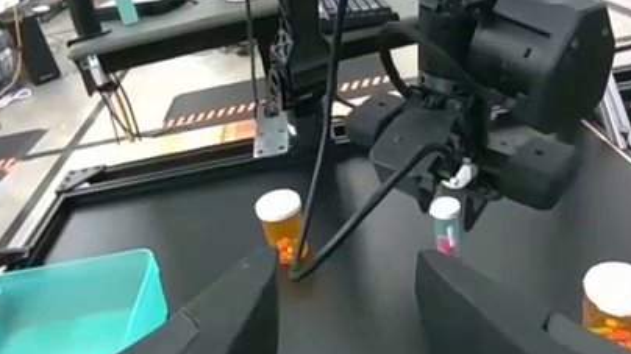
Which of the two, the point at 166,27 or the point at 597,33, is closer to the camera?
the point at 597,33

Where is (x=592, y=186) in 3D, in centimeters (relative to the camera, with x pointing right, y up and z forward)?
(29.7, -1.0, 54.6)

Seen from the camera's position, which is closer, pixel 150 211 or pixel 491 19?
pixel 491 19

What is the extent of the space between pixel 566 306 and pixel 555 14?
0.264 metres

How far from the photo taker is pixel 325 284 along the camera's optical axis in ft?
1.608

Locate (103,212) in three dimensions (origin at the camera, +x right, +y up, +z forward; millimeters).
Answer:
(-286, -48, 674)

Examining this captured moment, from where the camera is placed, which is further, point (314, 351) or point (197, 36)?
point (197, 36)

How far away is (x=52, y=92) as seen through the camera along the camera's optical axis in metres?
3.755

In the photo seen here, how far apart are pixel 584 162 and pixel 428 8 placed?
1.197ft

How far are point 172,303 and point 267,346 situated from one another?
1.481 ft

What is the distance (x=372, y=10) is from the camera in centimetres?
94.2

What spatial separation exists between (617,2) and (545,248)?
3397mm

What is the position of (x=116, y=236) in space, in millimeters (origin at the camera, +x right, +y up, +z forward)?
(-248, -74, 622)

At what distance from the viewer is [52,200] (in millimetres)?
699

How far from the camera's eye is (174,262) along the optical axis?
0.558m

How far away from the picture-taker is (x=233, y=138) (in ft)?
2.600

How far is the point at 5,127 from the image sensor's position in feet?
10.932

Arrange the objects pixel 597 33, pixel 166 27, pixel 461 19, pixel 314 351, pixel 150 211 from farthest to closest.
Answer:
1. pixel 166 27
2. pixel 150 211
3. pixel 314 351
4. pixel 461 19
5. pixel 597 33

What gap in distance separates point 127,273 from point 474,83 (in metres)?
0.364

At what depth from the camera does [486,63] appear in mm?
292

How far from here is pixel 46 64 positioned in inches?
154.67

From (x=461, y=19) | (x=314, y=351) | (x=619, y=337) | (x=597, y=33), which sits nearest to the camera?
(x=597, y=33)
